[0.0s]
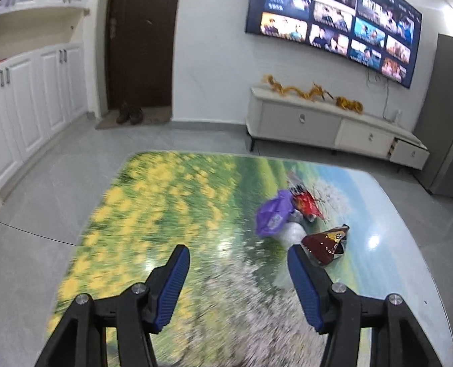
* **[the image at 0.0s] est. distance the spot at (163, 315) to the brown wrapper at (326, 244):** 20.9 cm.
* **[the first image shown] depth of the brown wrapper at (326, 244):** 21.6 cm.
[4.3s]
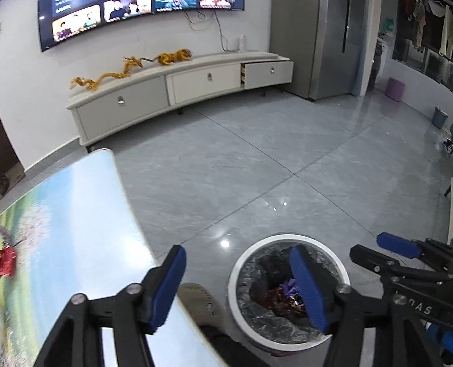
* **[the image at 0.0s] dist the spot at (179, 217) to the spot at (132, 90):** 223.4 cm.
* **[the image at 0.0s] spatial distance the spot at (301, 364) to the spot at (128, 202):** 32.5 cm.
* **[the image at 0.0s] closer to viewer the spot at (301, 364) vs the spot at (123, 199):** The spot at (301, 364).
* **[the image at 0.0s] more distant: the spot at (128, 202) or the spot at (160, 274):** The spot at (128, 202).
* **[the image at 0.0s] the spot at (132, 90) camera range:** 196.0 cm.
